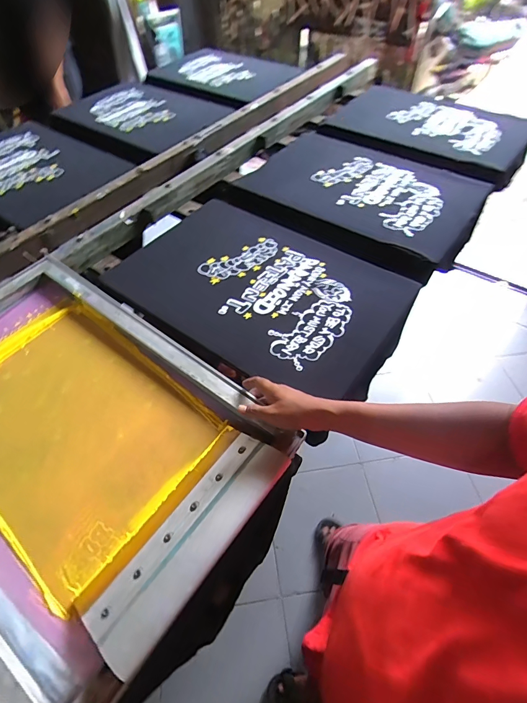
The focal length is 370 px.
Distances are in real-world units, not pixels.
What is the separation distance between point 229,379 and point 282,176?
719mm

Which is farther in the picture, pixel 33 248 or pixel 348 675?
pixel 33 248

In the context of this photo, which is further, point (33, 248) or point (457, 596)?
point (33, 248)

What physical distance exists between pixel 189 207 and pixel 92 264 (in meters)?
0.30

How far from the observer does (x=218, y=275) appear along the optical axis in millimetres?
838

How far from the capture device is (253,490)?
496 millimetres

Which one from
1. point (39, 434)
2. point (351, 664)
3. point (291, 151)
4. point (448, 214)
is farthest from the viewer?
point (291, 151)

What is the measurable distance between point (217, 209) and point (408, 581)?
0.94 meters

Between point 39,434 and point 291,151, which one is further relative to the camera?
point 291,151

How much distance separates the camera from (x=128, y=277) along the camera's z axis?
821 mm

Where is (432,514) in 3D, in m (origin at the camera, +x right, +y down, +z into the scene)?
(0.553, 0.532, 1.201)

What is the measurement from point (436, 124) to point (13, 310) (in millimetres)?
1280

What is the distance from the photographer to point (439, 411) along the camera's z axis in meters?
0.46

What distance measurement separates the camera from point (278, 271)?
0.83 metres

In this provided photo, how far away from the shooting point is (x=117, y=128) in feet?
4.36

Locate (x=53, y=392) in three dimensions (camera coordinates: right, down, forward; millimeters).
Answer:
(-364, 71, 635)

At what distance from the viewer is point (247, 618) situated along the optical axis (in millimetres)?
1207

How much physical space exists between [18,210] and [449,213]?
1.15 meters

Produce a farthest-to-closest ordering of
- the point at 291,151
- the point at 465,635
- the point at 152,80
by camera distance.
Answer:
the point at 152,80 → the point at 291,151 → the point at 465,635

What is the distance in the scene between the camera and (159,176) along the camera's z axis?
1.07m

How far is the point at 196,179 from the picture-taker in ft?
3.43

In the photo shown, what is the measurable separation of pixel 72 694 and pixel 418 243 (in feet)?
3.29

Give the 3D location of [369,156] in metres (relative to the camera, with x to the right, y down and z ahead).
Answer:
(0.320, -0.590, 1.111)
